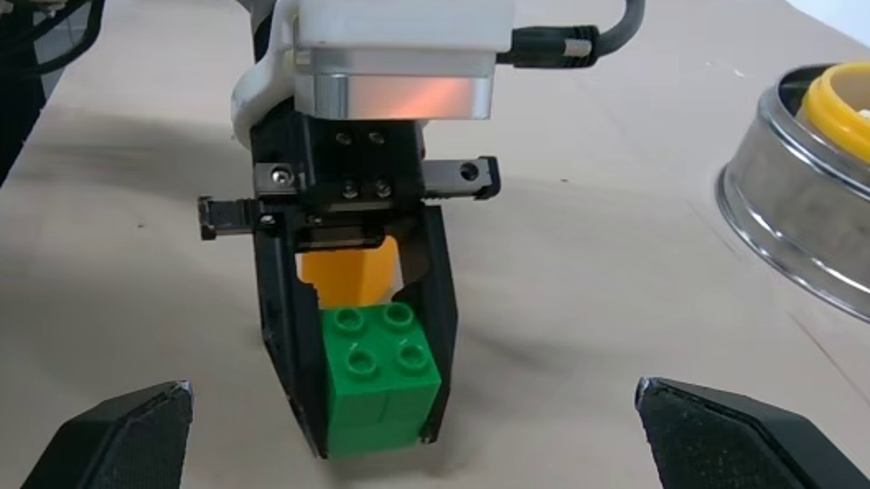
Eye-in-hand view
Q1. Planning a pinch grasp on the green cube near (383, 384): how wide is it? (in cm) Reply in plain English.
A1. For the green cube near (383, 384), the width is 3.2cm.

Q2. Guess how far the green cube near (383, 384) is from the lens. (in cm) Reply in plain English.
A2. The image puts the green cube near (383, 384) at a depth of 18.4cm.

